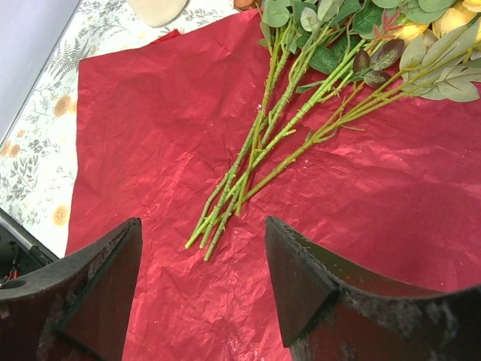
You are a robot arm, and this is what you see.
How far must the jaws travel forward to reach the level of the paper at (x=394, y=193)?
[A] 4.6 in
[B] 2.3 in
A
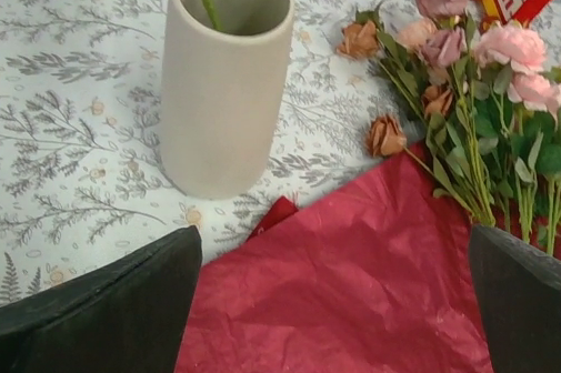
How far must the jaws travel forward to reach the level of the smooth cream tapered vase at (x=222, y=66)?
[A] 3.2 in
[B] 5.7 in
B
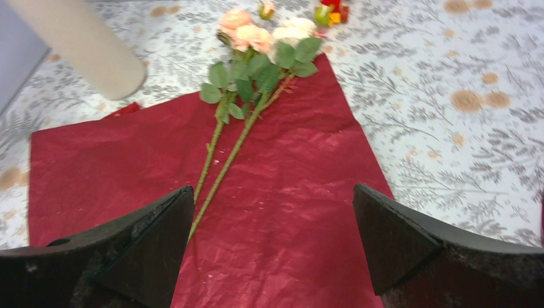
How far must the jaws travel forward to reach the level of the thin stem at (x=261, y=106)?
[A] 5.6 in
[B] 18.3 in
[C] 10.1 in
C
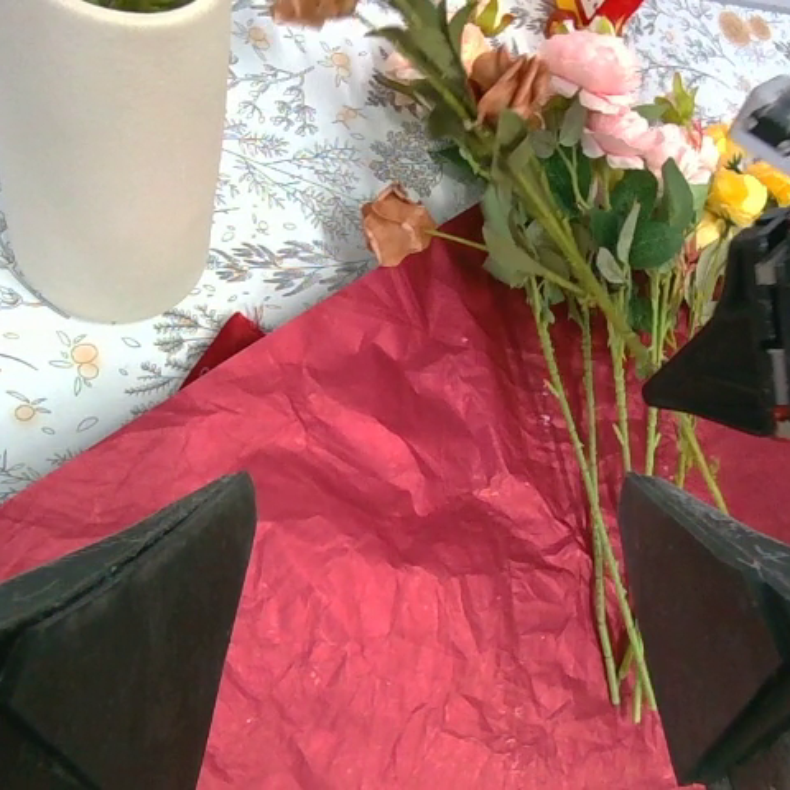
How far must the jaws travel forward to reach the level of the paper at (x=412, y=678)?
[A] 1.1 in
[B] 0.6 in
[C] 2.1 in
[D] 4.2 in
C
